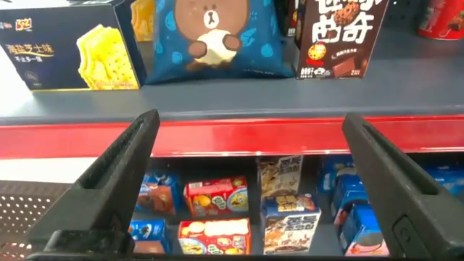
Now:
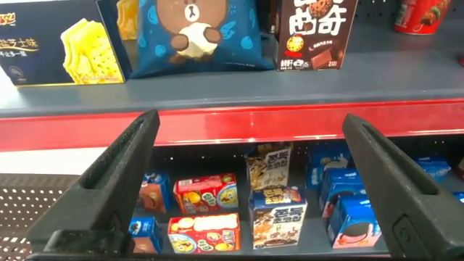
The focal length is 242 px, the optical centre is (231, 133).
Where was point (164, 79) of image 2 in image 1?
[179, 85]
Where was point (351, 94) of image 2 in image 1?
[376, 107]
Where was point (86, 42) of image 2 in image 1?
[102, 48]
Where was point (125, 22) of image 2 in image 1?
[138, 24]
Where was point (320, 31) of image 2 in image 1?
[344, 39]
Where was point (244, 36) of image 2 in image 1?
[265, 44]
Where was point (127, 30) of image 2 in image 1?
[141, 32]
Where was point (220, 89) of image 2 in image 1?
[238, 98]
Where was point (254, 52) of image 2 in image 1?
[274, 60]
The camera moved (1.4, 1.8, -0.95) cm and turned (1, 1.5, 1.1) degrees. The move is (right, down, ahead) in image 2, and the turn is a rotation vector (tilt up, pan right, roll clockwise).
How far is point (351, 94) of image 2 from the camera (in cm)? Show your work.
In image 1: (376, 107)
Lens distortion: small
Without the rotation = (376, 107) rotated by (-1, -1.5, -1.1) degrees = (367, 109)
Shift in x = 367 - 351 = 16 px
Pixels from centre = 367 - 231 = 136 px
Depth = (focal length * move right - pixels from centre * move ahead) / shift = (242 * 1.4 - 136 * (-0.95)) / 16 = (338.8 - (-129.2)) / 16 = 468 / 16 = 29.2 cm
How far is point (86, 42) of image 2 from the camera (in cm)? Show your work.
In image 1: (102, 48)
Lens distortion: small
Without the rotation = (102, 48) rotated by (-1, -1.5, -1.1) degrees = (93, 54)
Shift in y = 54 - 42 = 12 px
Pixels from centre = 54 - 133 = -79 px
Depth = (focal length * move down - pixels from centre * move ahead) / shift = (242 * 1.8 - (-79) * (-0.95)) / 12 = (435.6 - 75.05) / 12 = 360.55 / 12 = 30.0 cm
